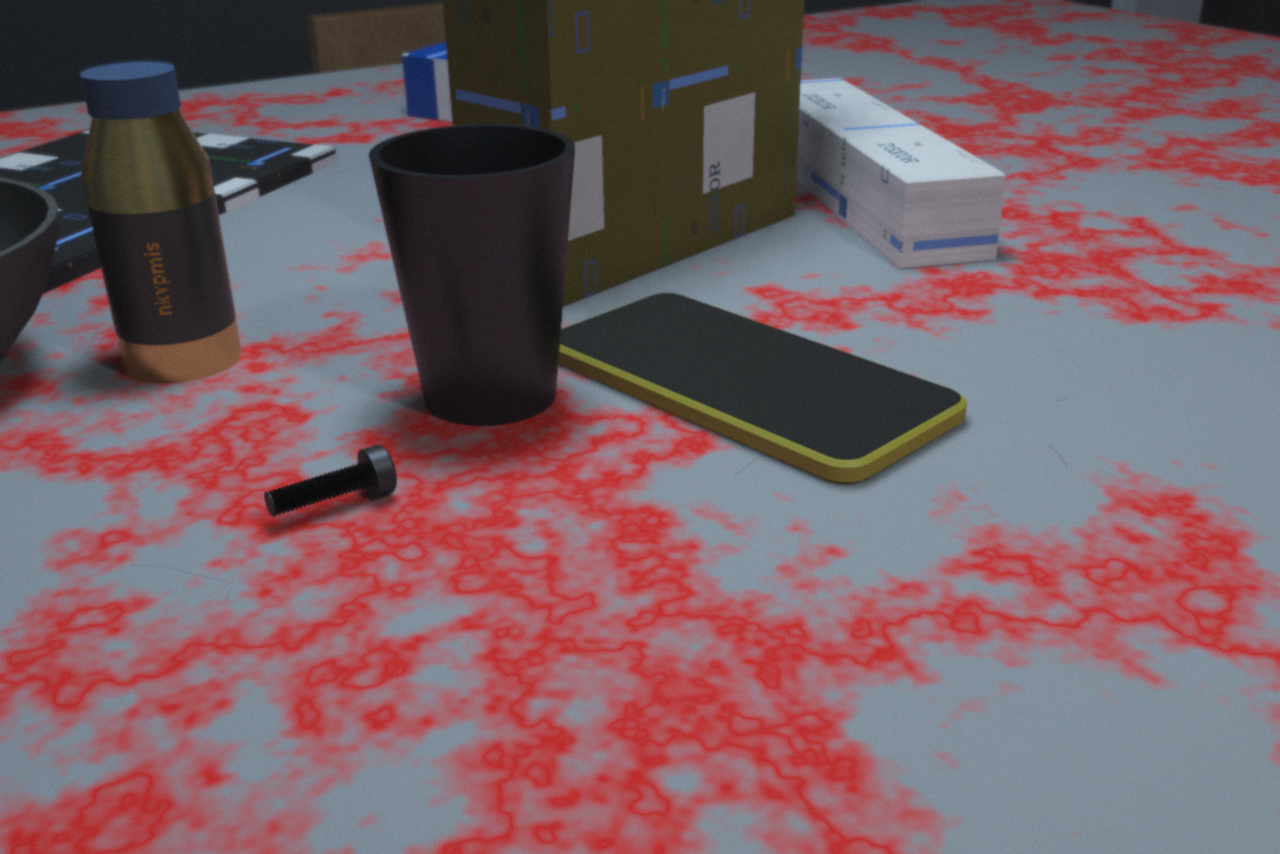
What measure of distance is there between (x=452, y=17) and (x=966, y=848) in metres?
0.37

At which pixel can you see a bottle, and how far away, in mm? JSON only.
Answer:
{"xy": [156, 227], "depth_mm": 433}

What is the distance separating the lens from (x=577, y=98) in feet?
1.60

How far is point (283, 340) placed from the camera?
492 mm

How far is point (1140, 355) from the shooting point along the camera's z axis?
47.0 centimetres

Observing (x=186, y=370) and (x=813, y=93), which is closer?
(x=186, y=370)

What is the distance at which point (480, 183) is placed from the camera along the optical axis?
378 mm

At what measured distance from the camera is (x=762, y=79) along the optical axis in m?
0.57

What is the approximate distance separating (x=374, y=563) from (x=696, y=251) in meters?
0.27

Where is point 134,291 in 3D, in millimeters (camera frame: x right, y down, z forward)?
(-176, -47, 442)

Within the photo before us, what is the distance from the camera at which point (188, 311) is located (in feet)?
1.47

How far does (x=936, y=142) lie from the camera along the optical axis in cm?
59.0

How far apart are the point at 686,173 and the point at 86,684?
336 mm

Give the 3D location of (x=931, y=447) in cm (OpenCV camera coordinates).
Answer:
(9.4, 0.7, 40.8)

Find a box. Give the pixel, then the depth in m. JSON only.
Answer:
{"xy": [896, 179], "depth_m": 0.545}

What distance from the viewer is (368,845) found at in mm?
259

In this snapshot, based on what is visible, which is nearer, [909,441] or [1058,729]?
[1058,729]

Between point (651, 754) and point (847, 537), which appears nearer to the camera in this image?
point (651, 754)

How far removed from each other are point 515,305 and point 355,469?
2.87 inches
